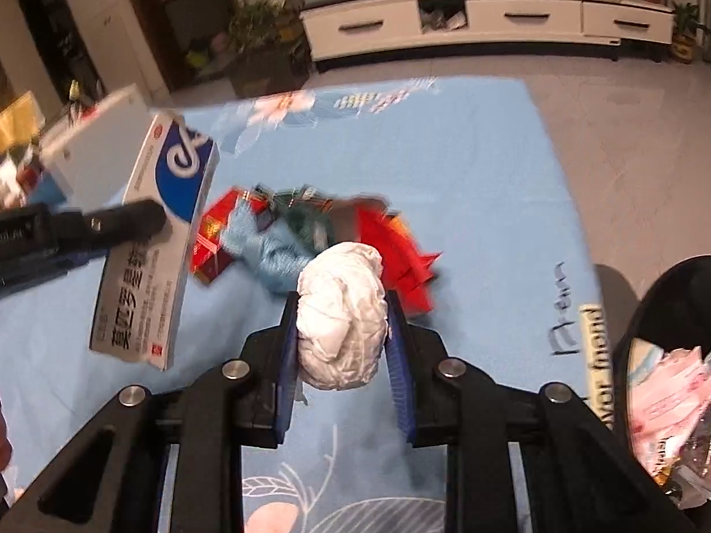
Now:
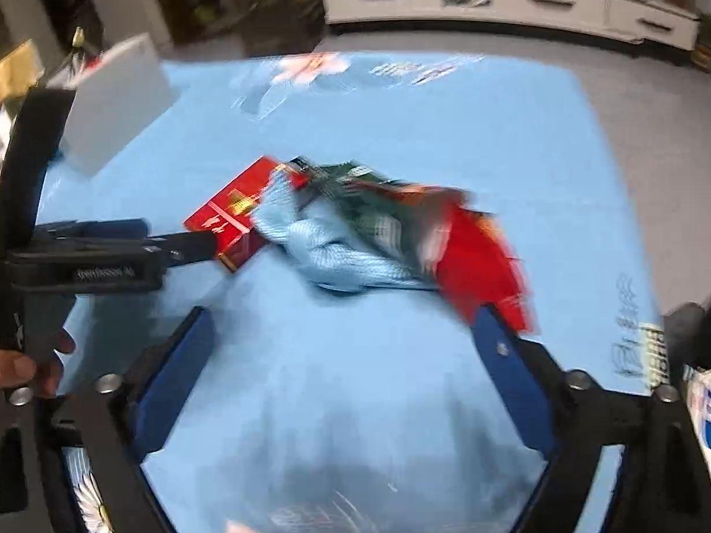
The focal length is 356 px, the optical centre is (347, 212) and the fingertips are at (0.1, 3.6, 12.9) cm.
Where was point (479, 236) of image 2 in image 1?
[389, 234]
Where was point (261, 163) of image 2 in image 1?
[230, 193]
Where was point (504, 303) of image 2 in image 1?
[412, 292]
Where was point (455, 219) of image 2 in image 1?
[364, 221]
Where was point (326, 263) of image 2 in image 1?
[273, 270]
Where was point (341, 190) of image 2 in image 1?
[289, 208]
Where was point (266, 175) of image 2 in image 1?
[233, 202]
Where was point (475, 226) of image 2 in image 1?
[386, 226]
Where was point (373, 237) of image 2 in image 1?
[313, 245]
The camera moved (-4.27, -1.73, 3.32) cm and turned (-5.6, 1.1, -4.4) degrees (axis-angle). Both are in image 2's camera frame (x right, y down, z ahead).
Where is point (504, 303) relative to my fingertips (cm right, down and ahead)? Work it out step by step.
In image 1: (412, 292)
Lens distortion: too large to triangulate
Depth by eye: about 14.2 cm
Right of the camera: about 6.9 cm
Down from the camera: about 4.0 cm
Offset = (right, down, depth) - fingertips = (6.9, 4.0, 14.2) - (0.1, 3.6, 12.9) = (6.8, 0.4, 1.3) cm
Between the fingers? no
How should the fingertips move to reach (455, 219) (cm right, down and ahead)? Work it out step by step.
In image 1: (364, 221)
Lens distortion: small
With the camera's turn undone = (364, 221) rotated by (5.6, -1.1, 4.4) degrees = (358, 187)
Parallax in x = 358 - 455 = -97 px
Pixels from centre = 358 - 347 = 11 px
Depth = (focal length * move right - pixels from centre * move ahead) / parallax = (356 * (-4.27) - 11 * 3.32) / (-97) = (-1520.12 - 36.52) / (-97) = -1556.64 / (-97) = 16.0 cm
Right of the camera: about 5.1 cm
Down from the camera: about 0.3 cm
Offset = (right, down, depth) - fingertips = (5.1, 0.3, 16.0) - (0.1, 3.6, 12.9) = (5.0, -3.3, 3.1) cm
Between the fingers? no
